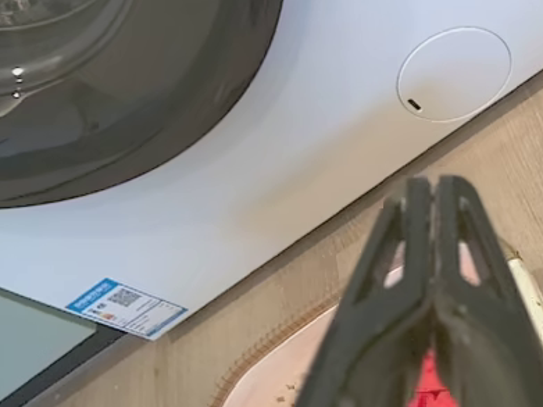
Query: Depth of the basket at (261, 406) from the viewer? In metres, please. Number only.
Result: 0.585
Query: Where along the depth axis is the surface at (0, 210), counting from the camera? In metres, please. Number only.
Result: 0.697
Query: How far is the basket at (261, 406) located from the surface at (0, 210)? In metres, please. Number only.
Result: 0.304
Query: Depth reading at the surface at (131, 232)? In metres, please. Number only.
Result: 0.740
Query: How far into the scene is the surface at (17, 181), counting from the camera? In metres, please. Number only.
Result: 0.628
